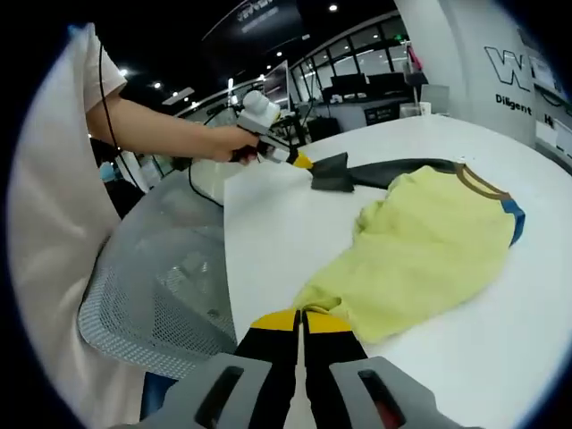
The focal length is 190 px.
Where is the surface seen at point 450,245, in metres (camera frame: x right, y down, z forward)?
(0.181, 0.025, 0.169)

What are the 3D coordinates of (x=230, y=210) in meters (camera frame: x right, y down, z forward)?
(-0.160, -0.032, 0.436)

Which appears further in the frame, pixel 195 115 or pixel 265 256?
pixel 195 115

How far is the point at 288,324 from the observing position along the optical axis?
8.6 cm

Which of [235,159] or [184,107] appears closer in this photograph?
[235,159]

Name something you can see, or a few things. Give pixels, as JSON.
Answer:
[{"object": "yellow-green hem", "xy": [336, 311]}, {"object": "grey mesh chair", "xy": [152, 286]}]

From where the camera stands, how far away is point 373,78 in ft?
8.748

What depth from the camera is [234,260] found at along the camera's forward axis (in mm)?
289

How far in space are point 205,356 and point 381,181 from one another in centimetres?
38.0

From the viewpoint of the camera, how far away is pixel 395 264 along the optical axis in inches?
6.96

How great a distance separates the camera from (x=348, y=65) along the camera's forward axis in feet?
10.812

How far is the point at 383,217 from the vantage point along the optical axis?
0.721 ft

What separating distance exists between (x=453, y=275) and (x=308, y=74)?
21.496ft

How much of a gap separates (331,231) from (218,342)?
0.212m

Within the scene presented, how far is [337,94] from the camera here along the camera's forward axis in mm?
2222

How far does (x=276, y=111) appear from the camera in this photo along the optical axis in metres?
0.315

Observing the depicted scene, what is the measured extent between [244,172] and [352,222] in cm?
49.4

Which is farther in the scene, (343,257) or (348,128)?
(348,128)
